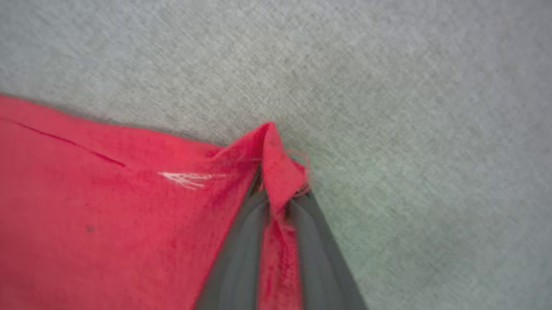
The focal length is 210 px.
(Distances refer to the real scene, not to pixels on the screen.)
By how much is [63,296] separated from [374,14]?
0.20 metres

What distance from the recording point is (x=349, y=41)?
0.297 feet

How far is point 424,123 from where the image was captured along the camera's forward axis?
0.321 feet

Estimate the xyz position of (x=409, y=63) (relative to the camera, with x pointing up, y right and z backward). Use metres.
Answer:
(0.040, 0.060, -0.094)

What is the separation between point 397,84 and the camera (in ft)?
0.31

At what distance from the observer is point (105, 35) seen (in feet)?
0.28

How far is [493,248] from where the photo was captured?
4.39 inches

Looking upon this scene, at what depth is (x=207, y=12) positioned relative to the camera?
0.281ft

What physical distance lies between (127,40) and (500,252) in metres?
0.22

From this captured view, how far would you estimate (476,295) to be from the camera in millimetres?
116

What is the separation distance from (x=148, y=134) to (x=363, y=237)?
0.11m

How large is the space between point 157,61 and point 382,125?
10.3cm

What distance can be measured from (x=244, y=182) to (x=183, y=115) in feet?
0.13

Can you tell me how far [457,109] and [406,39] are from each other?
4.2 cm

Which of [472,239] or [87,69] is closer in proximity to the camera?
[87,69]

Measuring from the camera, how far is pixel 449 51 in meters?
0.10

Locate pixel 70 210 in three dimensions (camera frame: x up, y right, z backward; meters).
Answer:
(-0.026, -0.094, -0.092)

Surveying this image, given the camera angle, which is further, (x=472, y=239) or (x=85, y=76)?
(x=472, y=239)

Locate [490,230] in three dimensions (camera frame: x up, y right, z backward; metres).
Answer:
(-0.043, 0.118, -0.109)

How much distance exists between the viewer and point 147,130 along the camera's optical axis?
89mm
